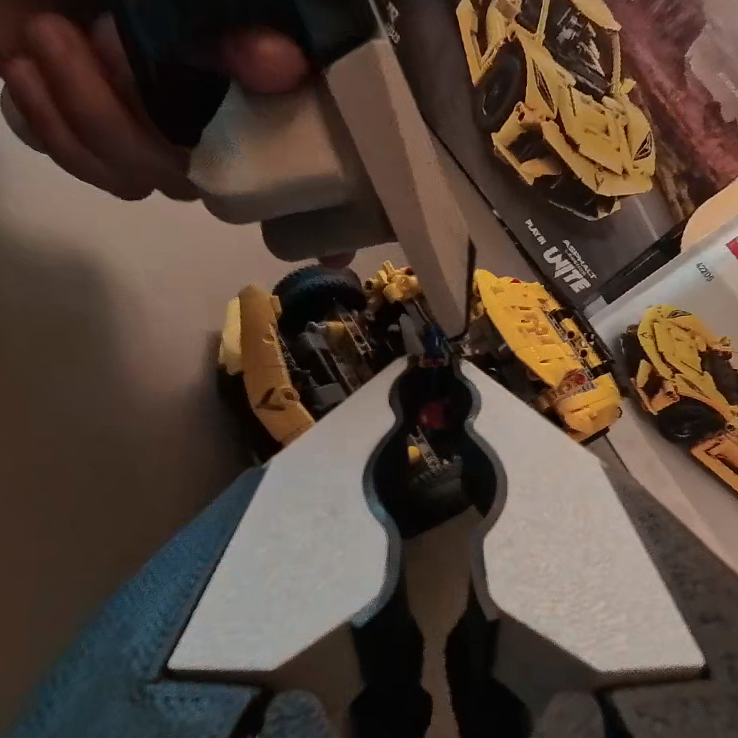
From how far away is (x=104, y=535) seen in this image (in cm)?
16.5

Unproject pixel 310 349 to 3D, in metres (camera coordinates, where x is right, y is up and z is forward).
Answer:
(-0.021, 0.006, 0.218)

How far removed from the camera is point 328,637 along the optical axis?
0.214ft

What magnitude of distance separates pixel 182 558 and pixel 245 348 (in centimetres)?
12.4

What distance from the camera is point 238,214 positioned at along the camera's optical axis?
0.15 meters

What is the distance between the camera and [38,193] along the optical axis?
232mm

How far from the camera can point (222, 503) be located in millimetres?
90

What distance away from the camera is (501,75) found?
0.55 m

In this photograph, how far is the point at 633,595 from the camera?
0.07 metres

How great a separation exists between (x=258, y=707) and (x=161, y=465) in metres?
0.14

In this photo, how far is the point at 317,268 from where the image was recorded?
242mm

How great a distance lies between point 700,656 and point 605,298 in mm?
593

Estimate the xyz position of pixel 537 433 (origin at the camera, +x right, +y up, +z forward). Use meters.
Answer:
(0.033, -0.013, 0.100)

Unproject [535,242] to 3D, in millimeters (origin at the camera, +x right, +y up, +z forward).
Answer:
(177, 127, 552)

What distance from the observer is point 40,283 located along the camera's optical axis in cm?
20.7
